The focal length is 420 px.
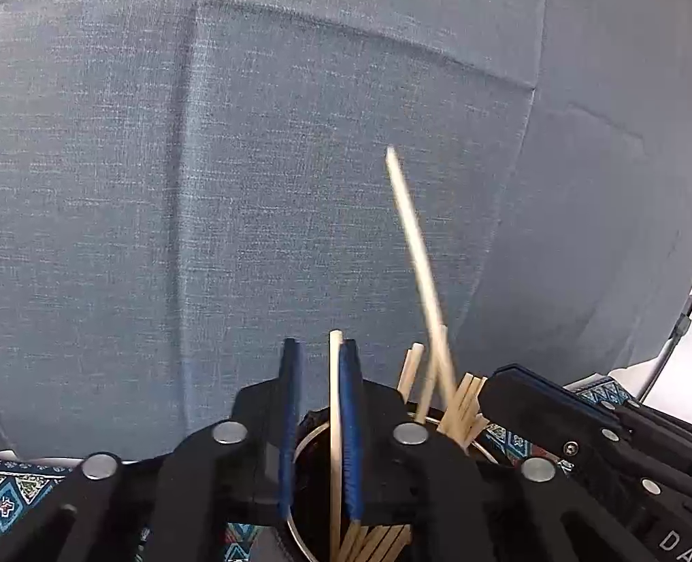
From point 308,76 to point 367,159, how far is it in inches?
2.16

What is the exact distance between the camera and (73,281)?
0.186m

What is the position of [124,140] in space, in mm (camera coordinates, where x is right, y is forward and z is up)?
(-100, 163, 63)

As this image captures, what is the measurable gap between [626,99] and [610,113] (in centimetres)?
2.9

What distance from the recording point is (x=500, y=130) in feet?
0.779

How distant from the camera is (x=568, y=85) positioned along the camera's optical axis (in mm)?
242

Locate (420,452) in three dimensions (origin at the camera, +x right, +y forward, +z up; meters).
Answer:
(0.015, 0.076, -0.033)

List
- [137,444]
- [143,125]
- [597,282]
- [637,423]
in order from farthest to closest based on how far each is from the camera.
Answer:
[597,282], [137,444], [143,125], [637,423]

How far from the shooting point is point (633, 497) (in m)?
0.084

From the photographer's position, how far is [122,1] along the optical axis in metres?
0.130

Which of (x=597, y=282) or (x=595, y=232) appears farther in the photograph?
(x=597, y=282)

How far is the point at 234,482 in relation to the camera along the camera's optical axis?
7.1 centimetres

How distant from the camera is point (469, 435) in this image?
17.4 cm

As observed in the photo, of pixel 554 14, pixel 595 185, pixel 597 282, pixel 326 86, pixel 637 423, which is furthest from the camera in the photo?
pixel 597 282

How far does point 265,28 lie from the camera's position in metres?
0.161

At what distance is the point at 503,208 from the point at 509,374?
0.164m

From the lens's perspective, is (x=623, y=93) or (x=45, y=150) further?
(x=623, y=93)

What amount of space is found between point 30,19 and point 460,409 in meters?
0.258

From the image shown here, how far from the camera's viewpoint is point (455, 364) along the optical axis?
34.1cm

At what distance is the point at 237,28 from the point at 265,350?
185mm

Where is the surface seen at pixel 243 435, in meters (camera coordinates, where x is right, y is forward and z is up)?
(-0.020, 0.079, -0.032)

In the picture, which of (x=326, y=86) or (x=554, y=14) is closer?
(x=326, y=86)

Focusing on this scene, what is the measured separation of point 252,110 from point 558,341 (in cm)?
37.8
